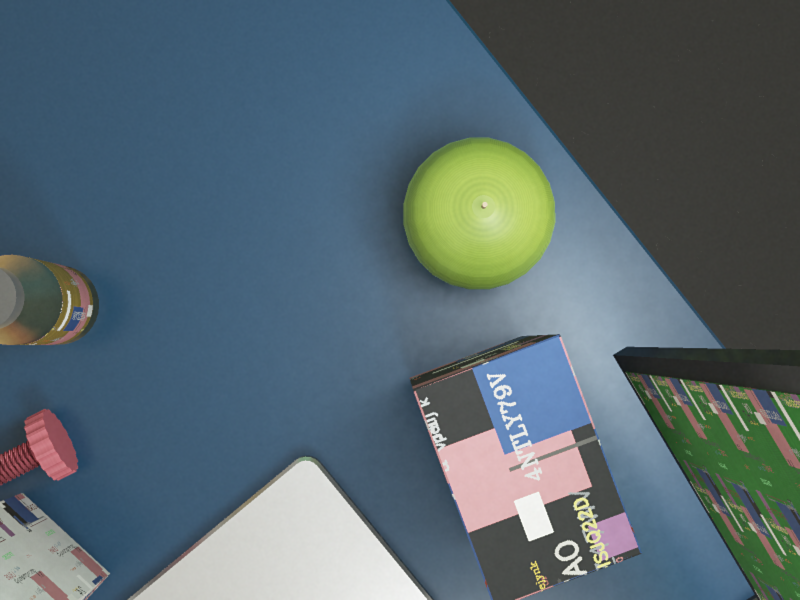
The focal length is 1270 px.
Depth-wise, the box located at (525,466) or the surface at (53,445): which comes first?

The box located at (525,466).

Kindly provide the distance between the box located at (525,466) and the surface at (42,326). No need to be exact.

250mm.

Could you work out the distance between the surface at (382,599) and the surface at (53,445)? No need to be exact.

198mm.

